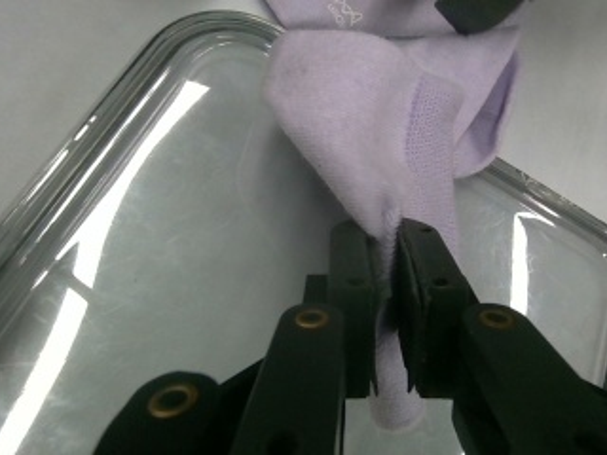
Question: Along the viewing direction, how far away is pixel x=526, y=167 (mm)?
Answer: It's about 158mm away.

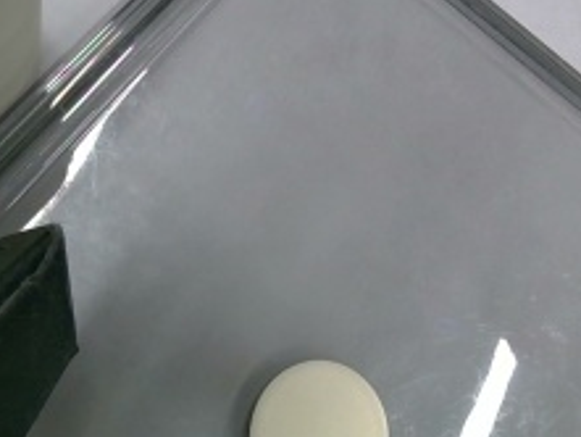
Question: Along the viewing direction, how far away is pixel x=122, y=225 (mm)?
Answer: It's about 137mm away.

